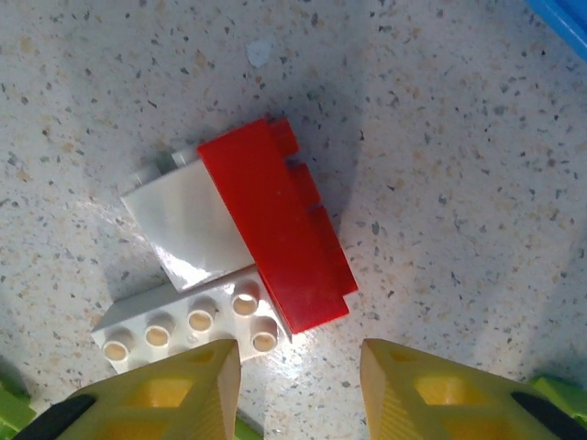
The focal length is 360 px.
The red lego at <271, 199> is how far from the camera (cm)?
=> Approximately 9.9 centimeters
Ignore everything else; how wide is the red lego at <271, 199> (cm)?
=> Approximately 2.5 centimeters
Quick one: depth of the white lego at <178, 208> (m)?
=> Approximately 0.113 meters
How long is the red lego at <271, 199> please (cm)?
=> Approximately 6.2 centimeters
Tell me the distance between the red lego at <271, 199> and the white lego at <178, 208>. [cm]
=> Approximately 3.4 centimeters
